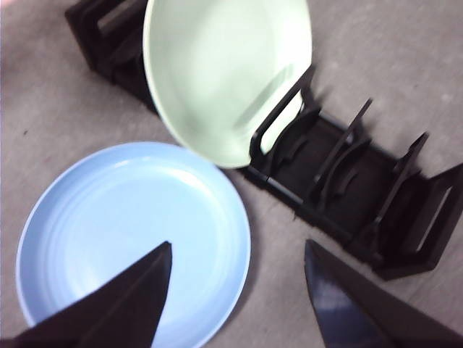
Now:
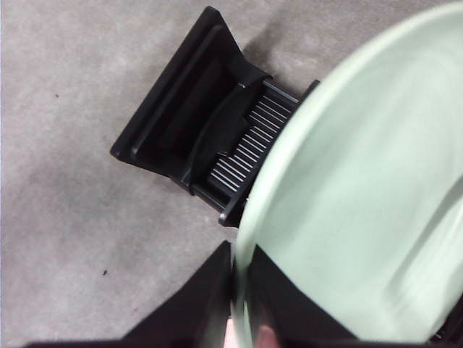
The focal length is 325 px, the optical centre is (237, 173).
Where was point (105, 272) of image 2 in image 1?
[25, 132]
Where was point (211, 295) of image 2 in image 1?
on the gripper
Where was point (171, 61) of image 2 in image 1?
out of view
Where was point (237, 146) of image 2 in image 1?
hidden
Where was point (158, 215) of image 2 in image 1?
[82, 96]
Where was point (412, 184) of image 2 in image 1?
[251, 50]
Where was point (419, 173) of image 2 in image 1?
[255, 46]
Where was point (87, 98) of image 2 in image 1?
[38, 19]
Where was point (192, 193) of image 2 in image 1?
[113, 82]
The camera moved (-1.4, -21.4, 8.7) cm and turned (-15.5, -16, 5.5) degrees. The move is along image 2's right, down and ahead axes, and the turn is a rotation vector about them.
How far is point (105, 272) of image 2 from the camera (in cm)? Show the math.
In image 1: (25, 132)
Lens distortion: small
Corrected for the turn = (25, 132) rotated by (15.5, 16, -5.5) degrees = (122, 64)
Disparity in y = 64 - 272 = -208 px
Pixels from centre = 64 - 173 = -109 px
Depth = (focal length · move down - pixels from centre · move ahead) / disparity = (325 · (-21.4) - (-109) · 8.7) / (-208) = (-6955 - (-948.3)) / (-208) = -6006.7 / (-208) = 28.9 cm
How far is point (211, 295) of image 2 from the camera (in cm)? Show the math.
In image 1: it moves with the camera, so can't triangulate
Depth ≈ 8.3 cm
